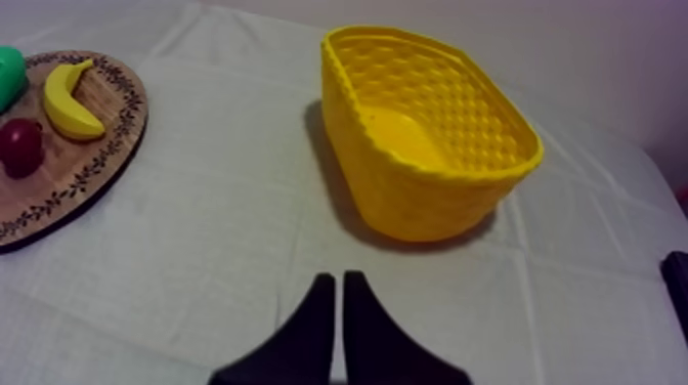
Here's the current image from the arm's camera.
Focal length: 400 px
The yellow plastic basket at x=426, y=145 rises 0.104 m from the table.
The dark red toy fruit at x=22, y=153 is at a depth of 0.264 m.
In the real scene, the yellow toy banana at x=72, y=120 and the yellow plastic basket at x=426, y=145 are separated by 0.380 m, point to point.
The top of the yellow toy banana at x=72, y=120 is 0.031 m above the table.
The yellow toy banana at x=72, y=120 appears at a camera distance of 0.303 m.
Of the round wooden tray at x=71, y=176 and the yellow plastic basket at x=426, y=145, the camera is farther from the yellow plastic basket.
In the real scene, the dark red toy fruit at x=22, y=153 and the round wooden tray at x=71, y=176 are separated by 0.057 m, point to point.
